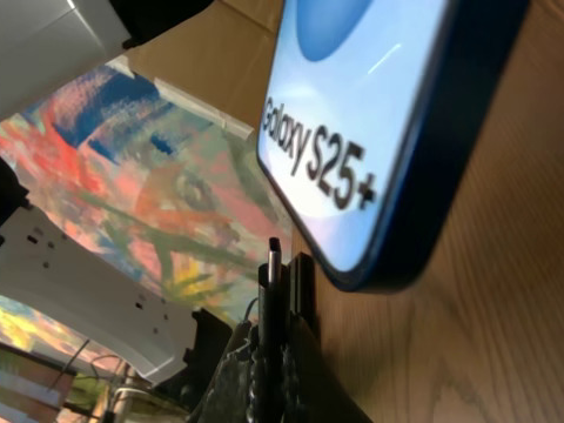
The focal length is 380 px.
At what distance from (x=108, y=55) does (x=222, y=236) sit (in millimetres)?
921

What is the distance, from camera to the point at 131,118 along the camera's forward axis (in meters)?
0.843

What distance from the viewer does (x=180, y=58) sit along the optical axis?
745 millimetres

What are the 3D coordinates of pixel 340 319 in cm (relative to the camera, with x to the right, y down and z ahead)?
(6.7, 12.5, 44.8)

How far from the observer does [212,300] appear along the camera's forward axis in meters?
1.322

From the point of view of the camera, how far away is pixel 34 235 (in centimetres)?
29.0

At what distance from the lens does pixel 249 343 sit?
0.080 meters

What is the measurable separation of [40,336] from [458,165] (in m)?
1.852

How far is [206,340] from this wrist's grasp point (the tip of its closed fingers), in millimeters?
300

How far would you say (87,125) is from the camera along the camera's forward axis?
2.813 ft

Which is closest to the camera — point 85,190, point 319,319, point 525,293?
point 525,293

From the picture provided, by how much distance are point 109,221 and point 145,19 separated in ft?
3.262

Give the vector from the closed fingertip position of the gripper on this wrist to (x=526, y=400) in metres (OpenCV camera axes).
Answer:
(0.157, 0.082, 0.148)

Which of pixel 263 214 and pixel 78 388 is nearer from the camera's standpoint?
pixel 263 214

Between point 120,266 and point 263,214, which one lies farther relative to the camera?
point 120,266

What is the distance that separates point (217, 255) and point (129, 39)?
1.001m

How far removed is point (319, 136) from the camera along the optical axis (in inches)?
2.39

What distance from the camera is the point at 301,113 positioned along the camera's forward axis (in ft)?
0.234

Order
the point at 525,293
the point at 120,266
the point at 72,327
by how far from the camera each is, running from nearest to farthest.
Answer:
the point at 525,293 → the point at 72,327 → the point at 120,266

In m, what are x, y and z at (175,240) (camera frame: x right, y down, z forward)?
(-0.316, 0.085, 1.117)

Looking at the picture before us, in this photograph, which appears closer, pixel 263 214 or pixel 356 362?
pixel 356 362

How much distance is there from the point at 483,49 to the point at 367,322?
39.8 centimetres

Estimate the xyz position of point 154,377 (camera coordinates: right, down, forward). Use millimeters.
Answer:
(-116, 151, 340)

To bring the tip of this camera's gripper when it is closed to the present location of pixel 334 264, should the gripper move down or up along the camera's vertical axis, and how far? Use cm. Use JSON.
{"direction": "up", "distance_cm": 2.7}

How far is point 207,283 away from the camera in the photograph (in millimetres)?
1258

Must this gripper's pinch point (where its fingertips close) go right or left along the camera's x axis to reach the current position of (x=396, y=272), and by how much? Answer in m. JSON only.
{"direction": "right", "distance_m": 0.018}

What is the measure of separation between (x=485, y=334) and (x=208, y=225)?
863 mm
